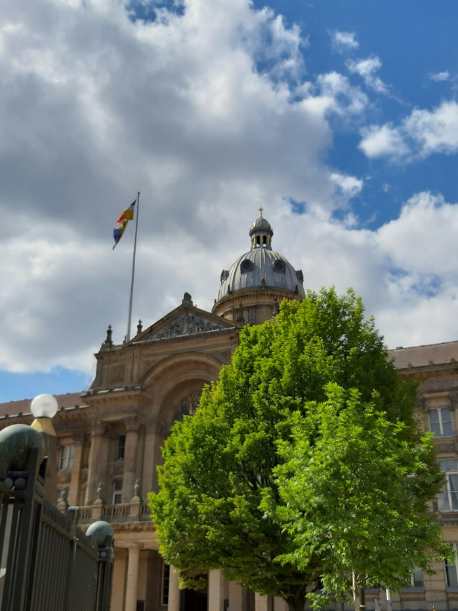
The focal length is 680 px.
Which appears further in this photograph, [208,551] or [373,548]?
[208,551]

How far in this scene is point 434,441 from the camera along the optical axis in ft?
135

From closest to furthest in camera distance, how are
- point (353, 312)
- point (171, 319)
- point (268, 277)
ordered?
point (353, 312) < point (171, 319) < point (268, 277)

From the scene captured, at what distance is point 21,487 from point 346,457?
12693 mm

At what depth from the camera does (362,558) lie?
1577 centimetres

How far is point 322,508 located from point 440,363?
2911cm

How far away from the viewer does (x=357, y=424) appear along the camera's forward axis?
17.2 meters

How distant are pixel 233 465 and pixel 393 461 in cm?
622

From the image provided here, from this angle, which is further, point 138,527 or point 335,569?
point 138,527

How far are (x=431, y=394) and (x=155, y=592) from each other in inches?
890

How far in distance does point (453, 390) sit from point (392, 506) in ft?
90.3

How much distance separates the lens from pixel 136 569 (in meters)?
41.8

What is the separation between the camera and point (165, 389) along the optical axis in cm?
4759

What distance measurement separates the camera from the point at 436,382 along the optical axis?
43.2 meters

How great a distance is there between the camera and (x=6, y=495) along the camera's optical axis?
4709 millimetres

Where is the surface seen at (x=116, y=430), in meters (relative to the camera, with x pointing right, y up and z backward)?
(-7.99, -8.89, -48.80)

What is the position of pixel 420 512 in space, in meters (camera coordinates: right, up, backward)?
(7.26, -7.85, -25.75)

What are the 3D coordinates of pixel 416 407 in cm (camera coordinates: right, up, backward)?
(1182, -648, -4282)

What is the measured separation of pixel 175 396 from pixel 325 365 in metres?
27.2

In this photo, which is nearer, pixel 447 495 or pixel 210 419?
pixel 210 419

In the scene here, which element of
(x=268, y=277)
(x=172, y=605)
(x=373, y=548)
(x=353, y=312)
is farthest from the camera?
(x=268, y=277)

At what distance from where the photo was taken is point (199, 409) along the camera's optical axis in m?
25.9

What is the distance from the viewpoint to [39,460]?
510cm
